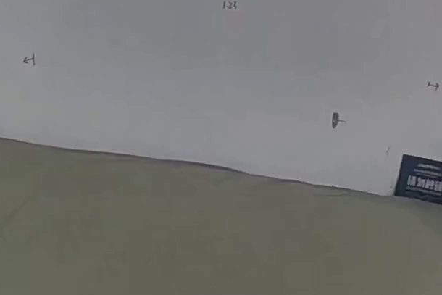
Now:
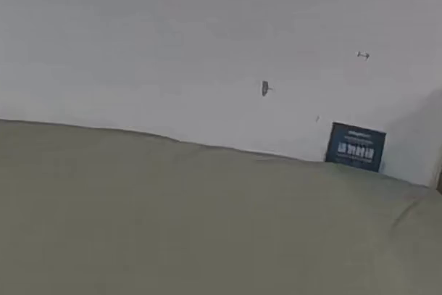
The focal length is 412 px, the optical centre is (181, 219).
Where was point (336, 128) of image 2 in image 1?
[406, 160]
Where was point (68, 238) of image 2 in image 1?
[149, 279]
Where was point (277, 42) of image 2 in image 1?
[346, 72]
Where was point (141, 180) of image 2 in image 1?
[216, 216]
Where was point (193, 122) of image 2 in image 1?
[261, 153]
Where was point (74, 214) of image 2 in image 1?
[152, 253]
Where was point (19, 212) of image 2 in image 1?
[94, 249]
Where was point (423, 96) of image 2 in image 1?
out of view
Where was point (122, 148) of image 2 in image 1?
[193, 181]
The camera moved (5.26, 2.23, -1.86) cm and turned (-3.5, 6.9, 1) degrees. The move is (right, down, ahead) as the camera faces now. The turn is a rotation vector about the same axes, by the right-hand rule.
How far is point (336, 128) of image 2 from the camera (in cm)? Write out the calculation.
Same point in image 1: (406, 160)
Lens distortion: too large to triangulate
Estimated depth ≈ 118.0 cm
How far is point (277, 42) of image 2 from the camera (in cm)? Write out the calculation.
Same point in image 1: (346, 72)
Lens distortion: too large to triangulate
Estimated depth ≈ 109.9 cm
